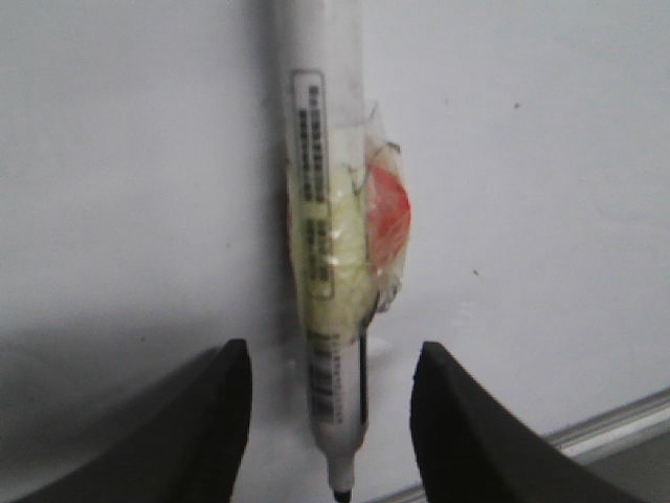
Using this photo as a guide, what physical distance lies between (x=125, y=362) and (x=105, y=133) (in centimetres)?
5.5

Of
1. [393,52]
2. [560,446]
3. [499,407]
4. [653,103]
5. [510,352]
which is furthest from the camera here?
[560,446]

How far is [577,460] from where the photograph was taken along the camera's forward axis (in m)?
0.184

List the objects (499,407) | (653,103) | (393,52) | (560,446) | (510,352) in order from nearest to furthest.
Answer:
(499,407)
(393,52)
(653,103)
(510,352)
(560,446)

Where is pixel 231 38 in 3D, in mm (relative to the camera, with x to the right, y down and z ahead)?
(-21, -38, 103)

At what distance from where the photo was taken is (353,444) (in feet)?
0.391

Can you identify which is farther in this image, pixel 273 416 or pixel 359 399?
pixel 273 416

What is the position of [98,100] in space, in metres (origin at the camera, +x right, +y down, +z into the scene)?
(-0.046, -0.025, 0.101)

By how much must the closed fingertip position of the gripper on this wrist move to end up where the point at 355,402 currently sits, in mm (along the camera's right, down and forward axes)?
(5, 6, 0)

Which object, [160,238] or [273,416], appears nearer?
[160,238]

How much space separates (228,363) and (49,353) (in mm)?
49

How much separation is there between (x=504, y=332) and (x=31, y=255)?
0.126 metres

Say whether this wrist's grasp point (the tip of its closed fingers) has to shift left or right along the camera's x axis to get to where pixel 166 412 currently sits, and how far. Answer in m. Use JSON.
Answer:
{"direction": "left", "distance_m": 0.026}

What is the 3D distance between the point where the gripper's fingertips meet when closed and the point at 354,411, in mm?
9

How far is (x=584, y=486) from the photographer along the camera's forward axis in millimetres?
66

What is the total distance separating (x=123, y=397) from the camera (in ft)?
0.419

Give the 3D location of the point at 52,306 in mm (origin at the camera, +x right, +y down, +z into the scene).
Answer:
(-62, 17, 114)

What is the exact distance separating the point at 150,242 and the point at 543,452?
8.6cm

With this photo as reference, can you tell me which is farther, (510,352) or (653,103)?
(510,352)

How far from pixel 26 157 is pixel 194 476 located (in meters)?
0.071

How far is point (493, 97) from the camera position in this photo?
4.88 inches

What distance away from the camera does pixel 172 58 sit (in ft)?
0.334

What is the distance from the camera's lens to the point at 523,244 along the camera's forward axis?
0.144 metres

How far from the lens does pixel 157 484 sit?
63mm

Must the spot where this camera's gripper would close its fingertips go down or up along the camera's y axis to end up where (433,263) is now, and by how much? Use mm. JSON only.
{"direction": "up", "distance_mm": 24}

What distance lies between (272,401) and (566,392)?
10.1 cm

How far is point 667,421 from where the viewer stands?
191mm
